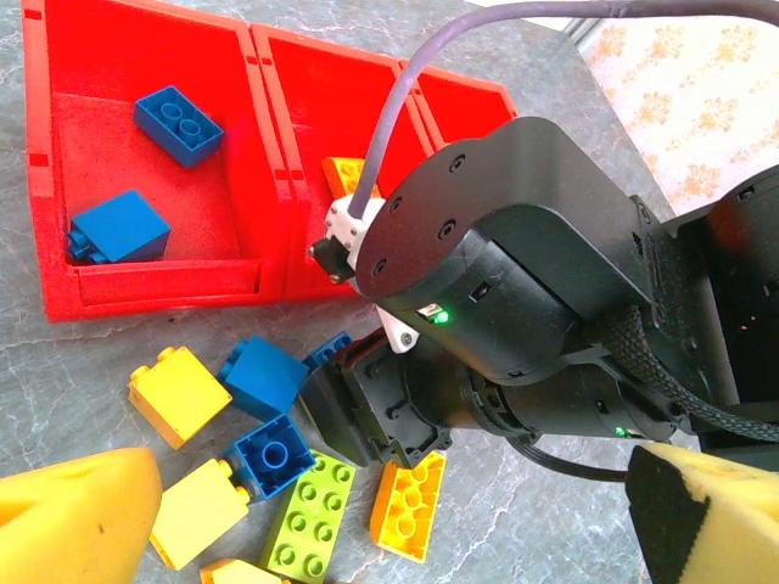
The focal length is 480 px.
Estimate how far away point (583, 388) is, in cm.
16.1
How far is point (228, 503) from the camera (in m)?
0.231
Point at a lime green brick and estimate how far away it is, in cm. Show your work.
Pixel: (304, 517)
Edges: (283, 508), (339, 526)
Size in pixels = sqrt((339 - 283)^2 + (526 - 508)^2) = 59 px
Real size: about 3.3 cm
Depth = focal length * real size / size in pixels = 480 * 3.3 / 59 = 26.8 cm
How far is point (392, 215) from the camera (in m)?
0.157
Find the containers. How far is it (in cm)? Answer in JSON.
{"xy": [158, 292], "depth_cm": 25.3}
